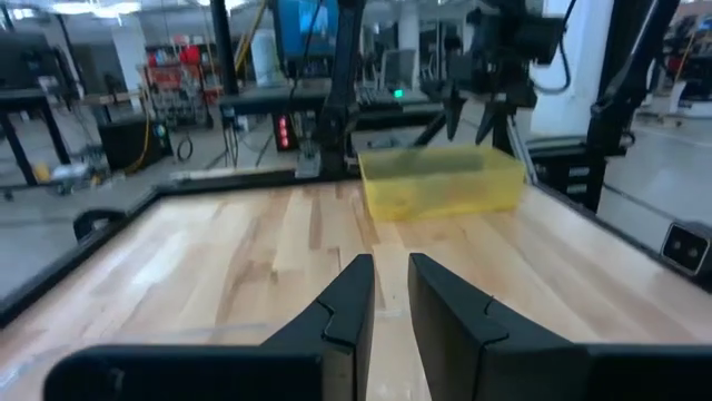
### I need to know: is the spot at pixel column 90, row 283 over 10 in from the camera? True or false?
True.

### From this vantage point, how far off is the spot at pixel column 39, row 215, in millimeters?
I'd say 3211 mm.

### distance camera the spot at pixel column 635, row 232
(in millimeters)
It's 2240 mm away.

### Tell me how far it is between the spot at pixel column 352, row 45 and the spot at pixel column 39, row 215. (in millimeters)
Just about 3861 mm.

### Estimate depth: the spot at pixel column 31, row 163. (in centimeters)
I'd estimate 398 cm.

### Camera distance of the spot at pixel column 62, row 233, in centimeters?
Maybe 283 cm.

